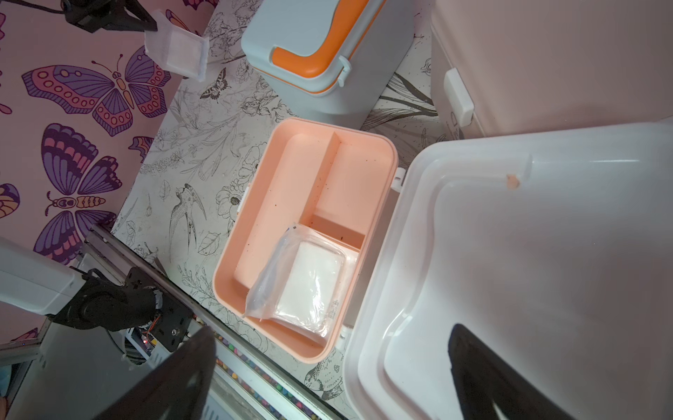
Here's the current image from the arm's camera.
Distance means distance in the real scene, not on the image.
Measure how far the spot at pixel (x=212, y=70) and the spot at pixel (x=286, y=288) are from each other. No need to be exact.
about 56 centimetres
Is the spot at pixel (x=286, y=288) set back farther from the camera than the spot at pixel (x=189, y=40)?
no
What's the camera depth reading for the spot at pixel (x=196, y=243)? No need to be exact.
about 47 centimetres
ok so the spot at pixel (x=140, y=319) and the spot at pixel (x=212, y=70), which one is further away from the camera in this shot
the spot at pixel (x=212, y=70)
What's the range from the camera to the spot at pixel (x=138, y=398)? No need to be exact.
about 6 centimetres
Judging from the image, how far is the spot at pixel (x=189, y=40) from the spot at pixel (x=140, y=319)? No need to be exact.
about 51 centimetres
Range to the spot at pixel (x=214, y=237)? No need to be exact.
about 46 centimetres
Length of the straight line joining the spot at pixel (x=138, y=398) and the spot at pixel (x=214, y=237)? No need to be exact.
about 43 centimetres
